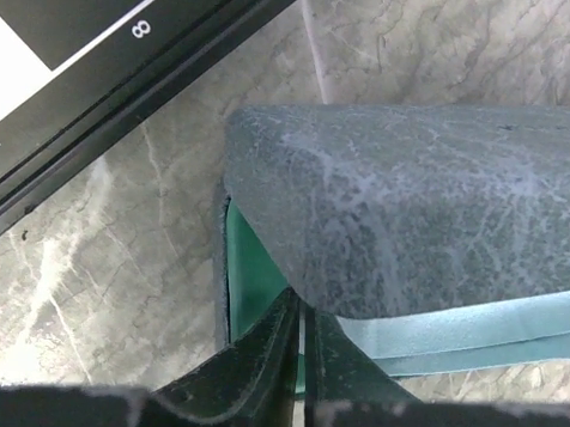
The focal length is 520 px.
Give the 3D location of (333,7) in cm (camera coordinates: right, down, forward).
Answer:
(1.2, -5.1, 13.0)

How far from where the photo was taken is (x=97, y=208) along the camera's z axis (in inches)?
5.10

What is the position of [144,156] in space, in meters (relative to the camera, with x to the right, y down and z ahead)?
(-0.034, -0.014, 0.129)

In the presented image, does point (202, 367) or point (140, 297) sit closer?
point (202, 367)

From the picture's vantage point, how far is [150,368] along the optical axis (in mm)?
148

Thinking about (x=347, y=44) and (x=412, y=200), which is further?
(x=347, y=44)

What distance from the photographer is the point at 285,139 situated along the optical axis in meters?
0.08

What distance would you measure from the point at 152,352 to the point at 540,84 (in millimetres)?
140

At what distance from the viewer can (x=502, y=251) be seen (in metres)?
0.06

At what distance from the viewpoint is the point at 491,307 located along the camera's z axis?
16.4 cm

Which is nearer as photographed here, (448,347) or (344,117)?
(344,117)

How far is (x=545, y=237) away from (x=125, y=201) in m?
0.10

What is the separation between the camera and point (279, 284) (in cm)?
13.3

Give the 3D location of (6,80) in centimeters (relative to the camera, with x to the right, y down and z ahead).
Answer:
(-5.0, -2.4, 9.7)

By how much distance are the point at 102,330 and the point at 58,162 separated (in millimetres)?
56

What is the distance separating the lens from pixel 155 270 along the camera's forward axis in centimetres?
13.9

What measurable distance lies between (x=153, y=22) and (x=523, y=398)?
19.5cm

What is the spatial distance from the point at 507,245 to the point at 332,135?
0.03m

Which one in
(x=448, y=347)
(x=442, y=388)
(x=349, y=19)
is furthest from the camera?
(x=442, y=388)

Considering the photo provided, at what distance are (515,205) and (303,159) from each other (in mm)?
27

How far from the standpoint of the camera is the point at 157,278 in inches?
5.50

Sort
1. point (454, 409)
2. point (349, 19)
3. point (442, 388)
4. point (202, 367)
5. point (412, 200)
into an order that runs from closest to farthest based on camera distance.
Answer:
point (454, 409)
point (412, 200)
point (202, 367)
point (349, 19)
point (442, 388)

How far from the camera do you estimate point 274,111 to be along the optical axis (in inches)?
4.08
